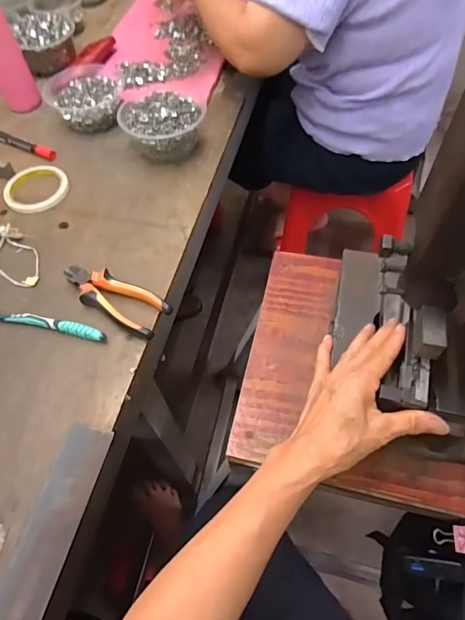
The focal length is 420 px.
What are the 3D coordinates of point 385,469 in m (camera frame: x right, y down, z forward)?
(0.162, 0.170, 0.449)

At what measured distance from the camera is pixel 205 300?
1.325 metres

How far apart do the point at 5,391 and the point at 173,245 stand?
275 millimetres

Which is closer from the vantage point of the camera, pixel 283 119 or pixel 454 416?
pixel 454 416

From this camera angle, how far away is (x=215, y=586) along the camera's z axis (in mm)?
309

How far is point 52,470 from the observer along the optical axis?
1.398 ft

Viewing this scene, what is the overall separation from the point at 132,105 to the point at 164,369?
74.0 cm

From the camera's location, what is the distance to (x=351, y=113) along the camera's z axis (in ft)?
2.698

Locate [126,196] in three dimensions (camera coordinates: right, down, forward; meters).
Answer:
(-0.161, -0.171, 0.640)

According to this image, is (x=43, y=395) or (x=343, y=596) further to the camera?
(x=343, y=596)

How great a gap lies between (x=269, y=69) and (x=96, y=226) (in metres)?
0.411

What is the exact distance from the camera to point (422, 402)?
35.8 centimetres

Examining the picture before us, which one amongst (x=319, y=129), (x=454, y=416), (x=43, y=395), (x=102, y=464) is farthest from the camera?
(x=319, y=129)

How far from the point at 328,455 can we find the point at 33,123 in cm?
75.2

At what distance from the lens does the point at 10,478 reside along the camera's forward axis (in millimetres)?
428

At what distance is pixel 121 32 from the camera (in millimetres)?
879

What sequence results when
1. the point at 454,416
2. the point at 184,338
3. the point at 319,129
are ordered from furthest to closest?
the point at 184,338 > the point at 319,129 > the point at 454,416

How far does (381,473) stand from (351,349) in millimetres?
145

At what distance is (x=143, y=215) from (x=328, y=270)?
279 mm

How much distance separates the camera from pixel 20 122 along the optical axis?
2.497 feet

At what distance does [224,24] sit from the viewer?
0.684 meters

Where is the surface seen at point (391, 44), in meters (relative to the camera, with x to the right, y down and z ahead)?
(0.261, -0.436, 0.694)
